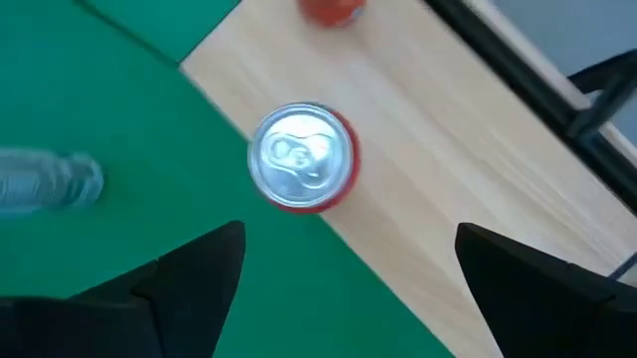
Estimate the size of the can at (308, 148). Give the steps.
Real size ~ 4.6 cm
Opposite edges: (279, 207), (329, 108)
Size in the image = sqrt((329 - 279)**2 + (207 - 108)**2) = 111 px
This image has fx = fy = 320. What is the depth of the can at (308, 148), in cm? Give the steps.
Depth = focal length * real size / size in the image = 320 * 4.6 / 111 = 13.3 cm
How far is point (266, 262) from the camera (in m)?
0.339
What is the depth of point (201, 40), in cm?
31.4
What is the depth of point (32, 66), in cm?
35.7
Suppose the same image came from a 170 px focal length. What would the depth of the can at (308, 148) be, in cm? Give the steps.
Depth = focal length * real size / size in the image = 170 * 4.6 / 111 = 7.0 cm
